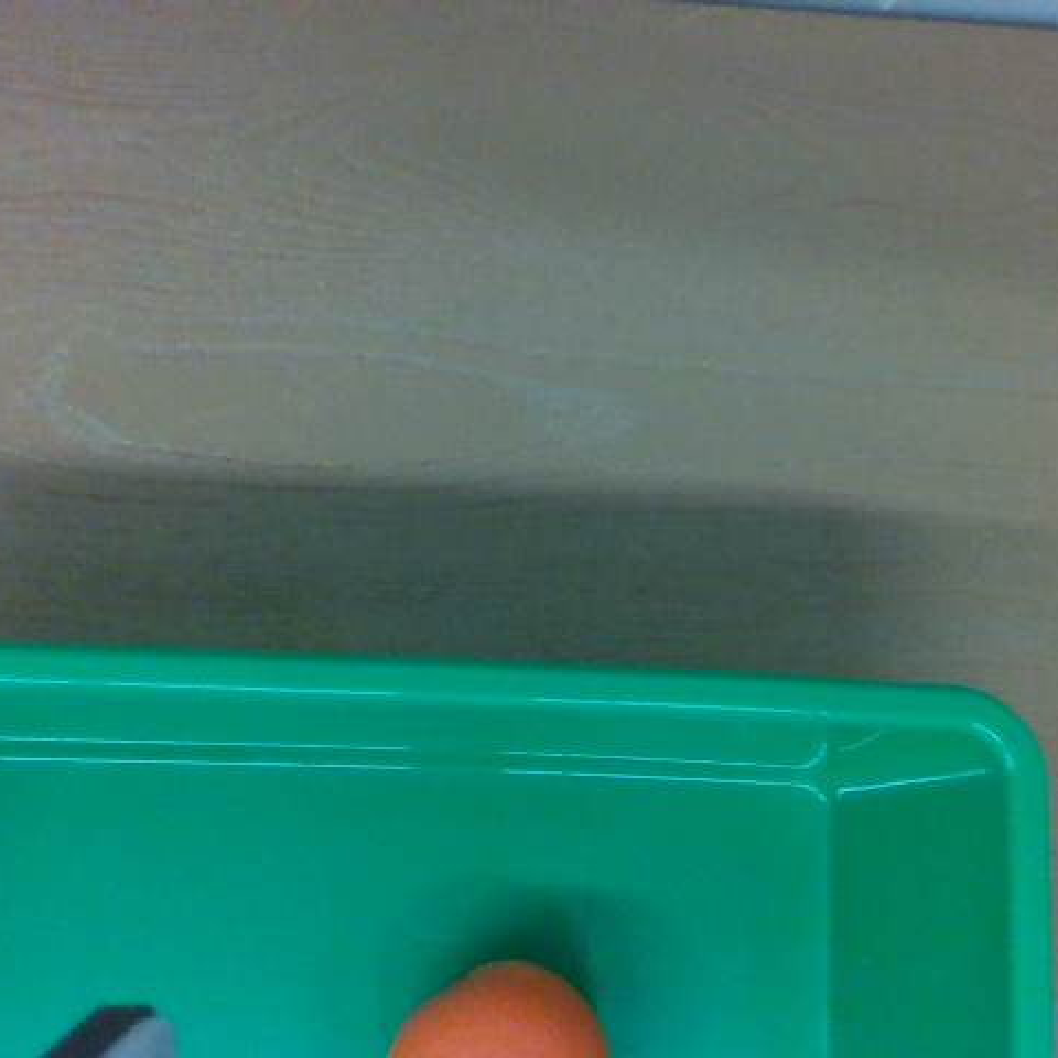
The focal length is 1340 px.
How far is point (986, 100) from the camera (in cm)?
53.6
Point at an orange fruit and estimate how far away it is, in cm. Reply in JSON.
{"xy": [510, 1012], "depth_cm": 40.8}
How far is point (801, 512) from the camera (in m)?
0.508
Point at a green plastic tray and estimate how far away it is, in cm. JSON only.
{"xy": [265, 847], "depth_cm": 47.4}
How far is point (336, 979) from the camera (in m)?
0.471
